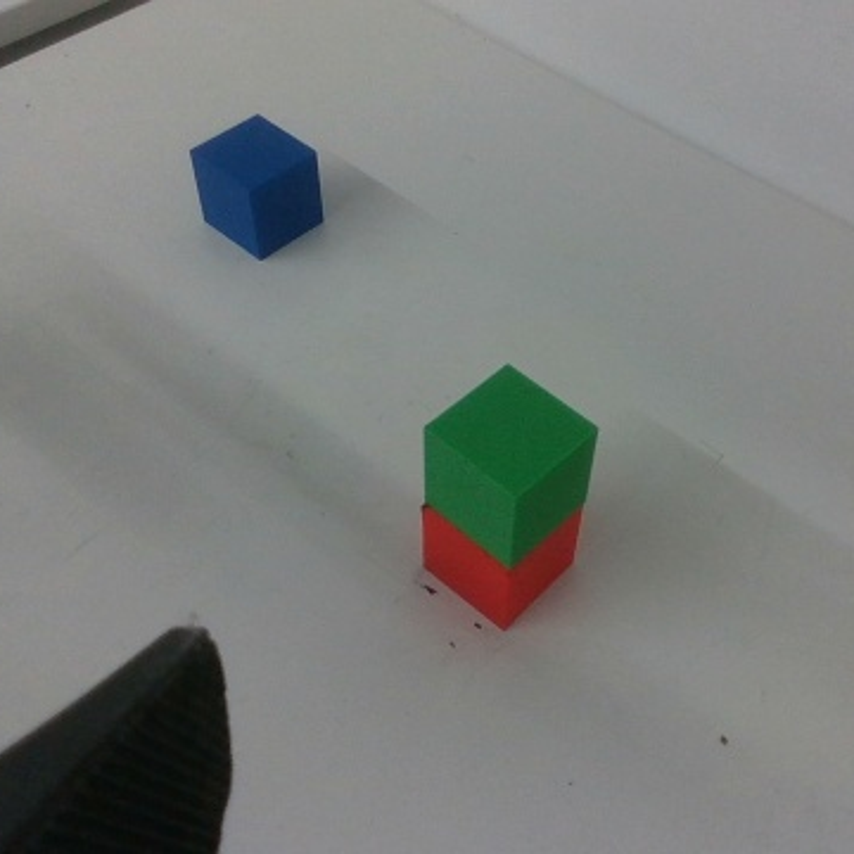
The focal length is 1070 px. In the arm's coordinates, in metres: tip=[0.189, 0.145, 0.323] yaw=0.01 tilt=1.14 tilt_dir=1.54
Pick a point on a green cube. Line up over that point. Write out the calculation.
Green cube: at (508, 459)
Spot straight below the gripper: below the picture
Error right in the picture ~ 0.013 m
Error up in the picture ~ 0.221 m
Picture right, in the arm's axes = (cos(yaw), sin(yaw)) = (cos(0.01), sin(0.01)) = (1.000, 0.010)
Picture up, in the arm's axes = (-sin(yaw), cos(yaw)) = (-0.010, 1.000)
Move = error right * picture right + error up * picture up = 0.013 * (1.000, 0.010) + 0.221 * (-0.010, 1.000) = (0.011, 0.221) m
New position = tip + move = (0.189, 0.145) + (0.011, 0.221) = (0.200, 0.366) m
Distance to move = sqrt(0.011**2 + 0.221**2) = 0.221 m
Lined up already (within 0.02 m)? 0.221 >= 0.02, so no
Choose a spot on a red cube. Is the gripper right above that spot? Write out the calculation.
Red cube: at (501, 572)
Spot straight below the gripper: below the picture
Error right in the picture ~ 0.015 m
Error up in the picture ~ 0.216 m
Picture right, in the arm's axes = (cos(yaw), sin(yaw)) = (cos(0.01), sin(0.01)) = (1.000, 0.010)
Picture up, in the arm's axes = (-sin(yaw), cos(yaw)) = (-0.010, 1.000)
Move = error right * picture right + error up * picture up = 0.015 * (1.000, 0.010) + 0.216 * (-0.010, 1.000) = (0.013, 0.216) m
New position = tip + move = (0.189, 0.145) + (0.013, 0.216) = (0.202, 0.361) m
Distance to move = sqrt(0.013**2 + 0.216**2) = 0.216 m
Lined up (within 0.02 m)? 0.216 >= 0.02, so no
